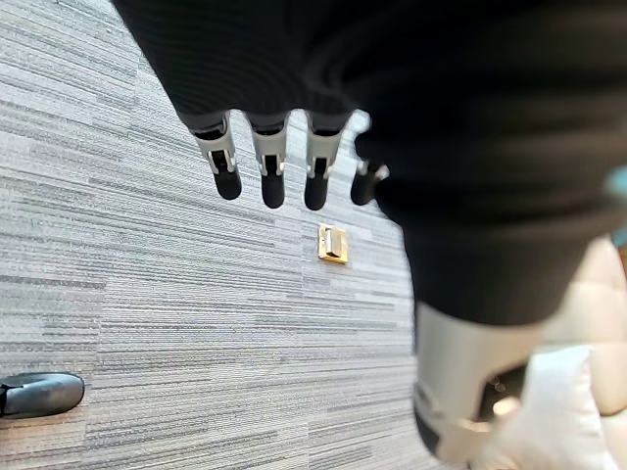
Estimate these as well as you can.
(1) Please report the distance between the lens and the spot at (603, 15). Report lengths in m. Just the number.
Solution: 0.039
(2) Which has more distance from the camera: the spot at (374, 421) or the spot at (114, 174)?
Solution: spot at (374, 421)
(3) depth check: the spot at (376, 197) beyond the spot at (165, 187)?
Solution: nope
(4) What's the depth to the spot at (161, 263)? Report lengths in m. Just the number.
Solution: 0.604
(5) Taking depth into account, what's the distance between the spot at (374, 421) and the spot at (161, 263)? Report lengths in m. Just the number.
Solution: 0.671
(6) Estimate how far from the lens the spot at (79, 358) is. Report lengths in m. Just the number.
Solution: 0.508
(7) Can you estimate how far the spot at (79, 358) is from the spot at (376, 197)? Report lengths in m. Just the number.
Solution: 0.630
